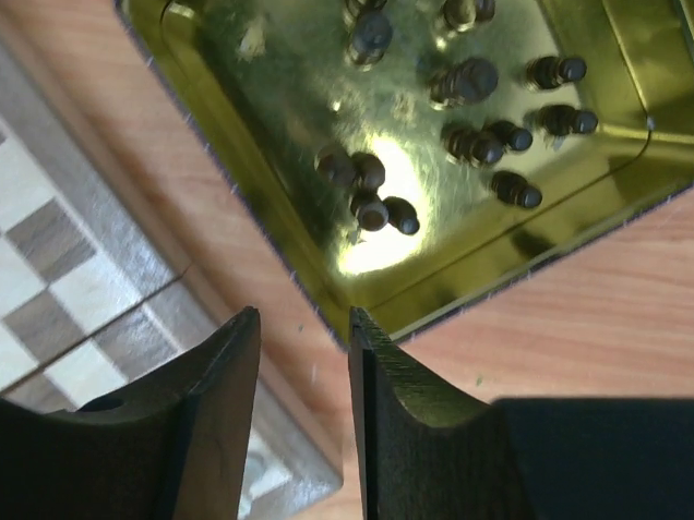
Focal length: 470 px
On which side, left or right, of the fingers is the gold tin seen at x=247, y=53?
left
In gripper-forward terms, how far away is the gold tin from the tips? Roughly is fine.
121mm
